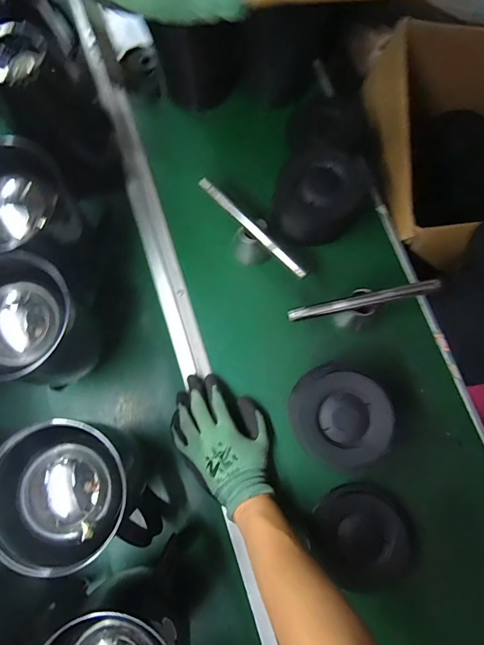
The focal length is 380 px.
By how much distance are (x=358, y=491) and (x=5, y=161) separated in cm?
57.7

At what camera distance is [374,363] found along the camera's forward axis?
1.876ft

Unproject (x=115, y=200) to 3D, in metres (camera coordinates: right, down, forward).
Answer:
(-0.190, -0.183, 0.573)

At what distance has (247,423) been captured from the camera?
50.5 cm

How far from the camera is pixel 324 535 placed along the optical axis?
1.571 feet

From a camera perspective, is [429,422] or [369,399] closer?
[369,399]

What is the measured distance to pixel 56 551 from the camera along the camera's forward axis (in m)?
0.350

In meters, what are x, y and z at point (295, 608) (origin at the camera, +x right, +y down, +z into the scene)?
(0.046, 0.248, 0.325)

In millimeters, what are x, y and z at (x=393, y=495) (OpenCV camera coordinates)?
(200, 228, 502)

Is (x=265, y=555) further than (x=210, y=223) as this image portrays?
No

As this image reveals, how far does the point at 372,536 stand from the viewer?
478 millimetres

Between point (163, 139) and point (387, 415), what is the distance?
1.750 feet

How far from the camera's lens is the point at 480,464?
51.3cm

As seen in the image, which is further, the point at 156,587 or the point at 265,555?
the point at 156,587

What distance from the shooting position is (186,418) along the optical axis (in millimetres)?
501

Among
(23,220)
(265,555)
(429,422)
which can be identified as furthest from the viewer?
(429,422)

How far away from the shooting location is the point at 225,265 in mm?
584

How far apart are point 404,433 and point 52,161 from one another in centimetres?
57.5

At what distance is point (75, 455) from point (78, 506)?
0.050 metres

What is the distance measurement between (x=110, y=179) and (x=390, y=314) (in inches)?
18.58

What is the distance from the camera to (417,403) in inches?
21.52

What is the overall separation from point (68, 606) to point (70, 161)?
1.758 ft

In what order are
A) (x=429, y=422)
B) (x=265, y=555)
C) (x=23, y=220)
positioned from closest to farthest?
(x=265, y=555), (x=23, y=220), (x=429, y=422)
